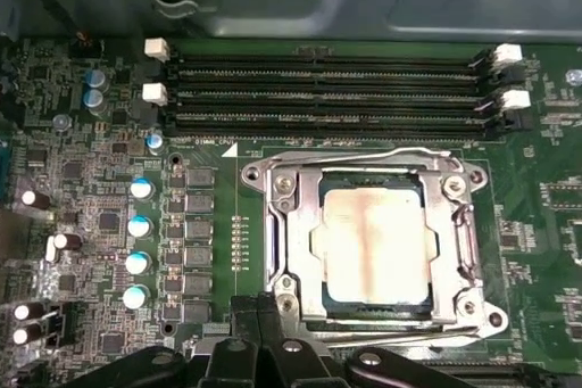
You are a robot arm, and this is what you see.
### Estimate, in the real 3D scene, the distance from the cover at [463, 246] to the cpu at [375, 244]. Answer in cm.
3.6 centimeters.

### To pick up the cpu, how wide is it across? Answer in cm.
4.7 centimeters.

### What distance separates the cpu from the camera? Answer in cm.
17.4 centimeters.

